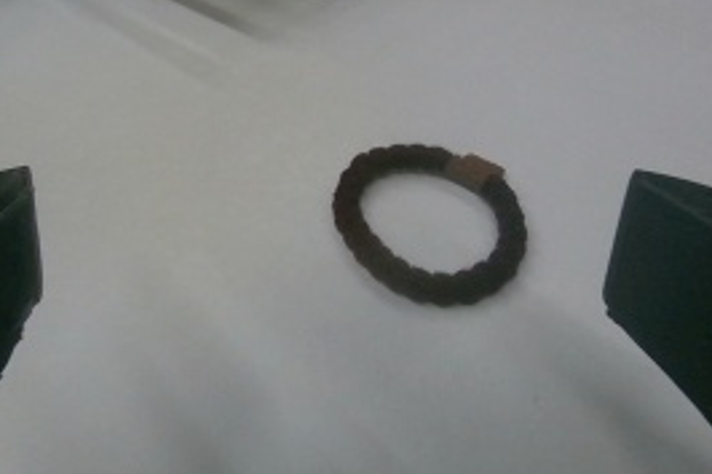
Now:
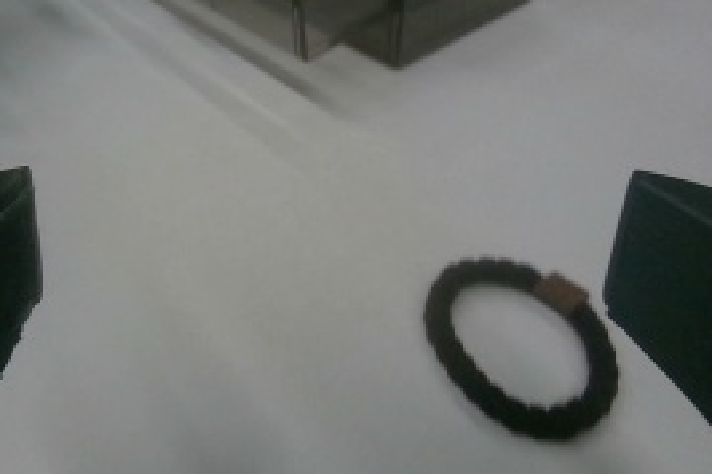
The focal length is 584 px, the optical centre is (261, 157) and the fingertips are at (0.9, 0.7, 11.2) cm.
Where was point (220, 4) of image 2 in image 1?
out of view
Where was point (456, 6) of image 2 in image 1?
out of view
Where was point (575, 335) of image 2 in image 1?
[486, 207]
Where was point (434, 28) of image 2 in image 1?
out of view
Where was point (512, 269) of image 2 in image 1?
[424, 154]
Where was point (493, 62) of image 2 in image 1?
out of view
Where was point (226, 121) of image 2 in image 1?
[148, 56]
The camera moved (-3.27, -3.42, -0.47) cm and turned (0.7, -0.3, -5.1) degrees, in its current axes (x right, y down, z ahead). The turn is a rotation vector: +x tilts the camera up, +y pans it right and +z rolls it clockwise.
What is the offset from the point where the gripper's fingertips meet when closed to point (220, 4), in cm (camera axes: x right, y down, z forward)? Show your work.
Same point in image 1: out of view, so can't triangulate
Depth by eye ~ 31.8 cm
Right of the camera = (x - centre x) * depth / focal length = (220 - 261) * 31.8 / 584 = -2.2 cm
Down from the camera = (y - centre y) * depth / focal length = (4 - 157) * 31.8 / 584 = -8.3 cm
From the fingertips = (right, down, depth) - fingertips = (-2.2, -8.3, 31.8) - (0.9, 0.7, 11.2) = (-3.1, -9.0, 20.6) cm
Would the fingertips close on that exact spot? no
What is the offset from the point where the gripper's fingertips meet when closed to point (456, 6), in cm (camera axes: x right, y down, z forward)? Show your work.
Same point in image 1: out of view, so can't triangulate
Depth by eye ~ 33.3 cm
Right of the camera = (x - centre x) * depth / focal length = (456 - 261) * 33.3 / 584 = 11.1 cm
Down from the camera = (y - centre y) * depth / focal length = (6 - 157) * 33.3 / 584 = -8.6 cm
From the fingertips = (right, down, depth) - fingertips = (11.1, -8.6, 33.3) - (0.9, 0.7, 11.2) = (10.2, -9.3, 22.1) cm
Would the fingertips close on that exact spot? no
